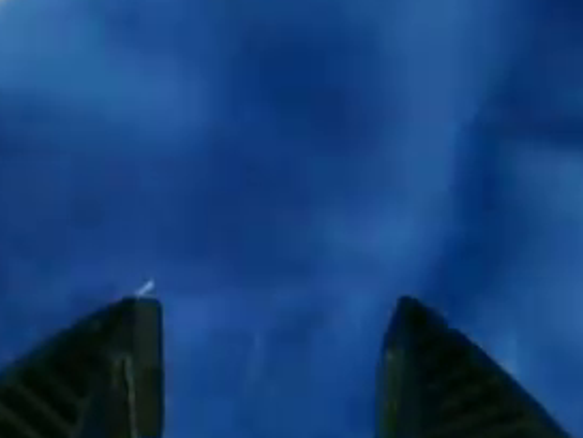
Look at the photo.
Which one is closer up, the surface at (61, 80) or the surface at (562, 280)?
The surface at (61, 80).
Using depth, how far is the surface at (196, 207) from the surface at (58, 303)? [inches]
1.0 in.
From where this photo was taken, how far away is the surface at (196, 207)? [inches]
5.3 in.
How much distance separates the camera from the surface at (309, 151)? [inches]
5.2 in.
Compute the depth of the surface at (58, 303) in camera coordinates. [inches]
5.5 in.
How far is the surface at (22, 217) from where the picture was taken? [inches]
5.1 in.
